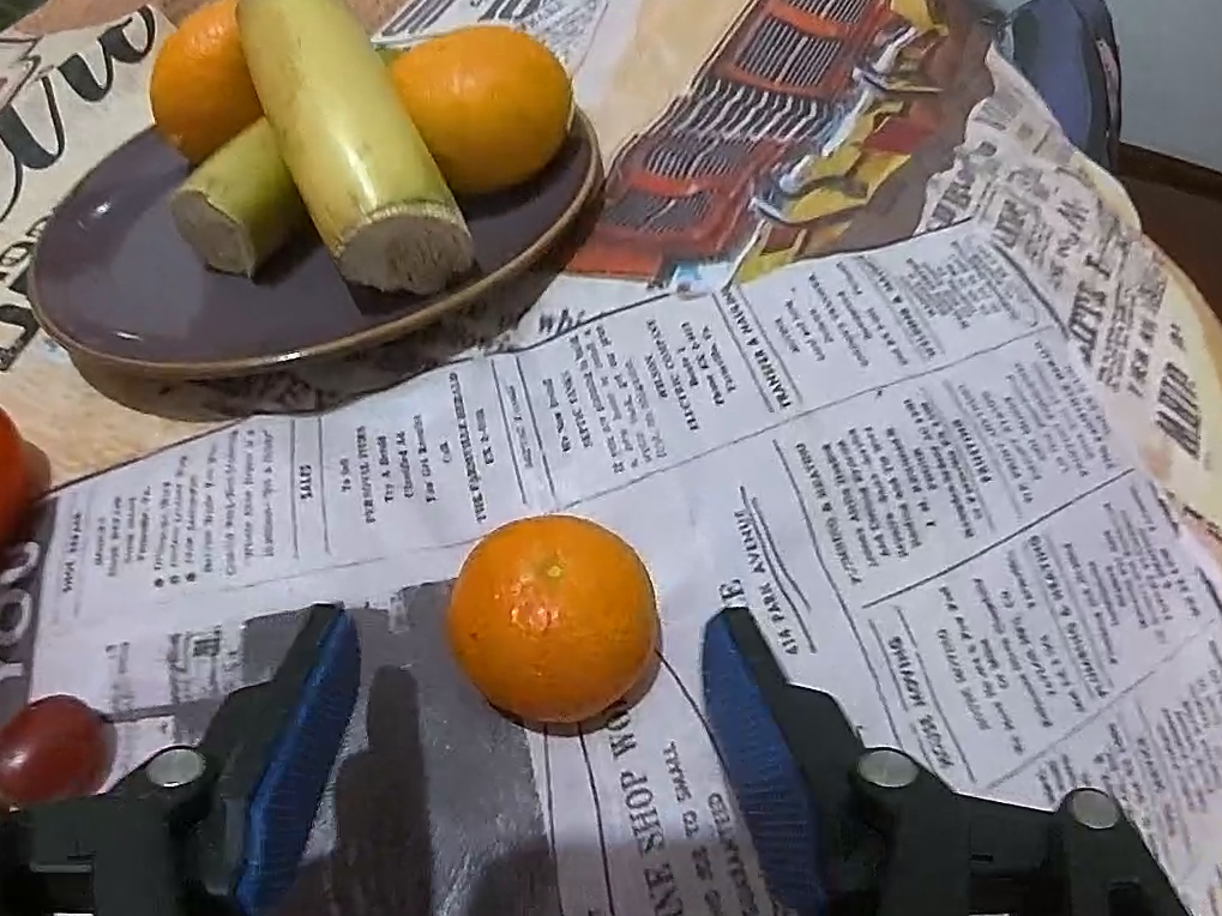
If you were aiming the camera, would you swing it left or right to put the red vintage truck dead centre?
right
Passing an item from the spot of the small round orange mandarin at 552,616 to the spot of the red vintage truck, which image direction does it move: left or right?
right
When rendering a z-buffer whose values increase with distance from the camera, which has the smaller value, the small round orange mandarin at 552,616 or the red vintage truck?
the small round orange mandarin
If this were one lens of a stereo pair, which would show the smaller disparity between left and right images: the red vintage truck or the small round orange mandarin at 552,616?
the red vintage truck
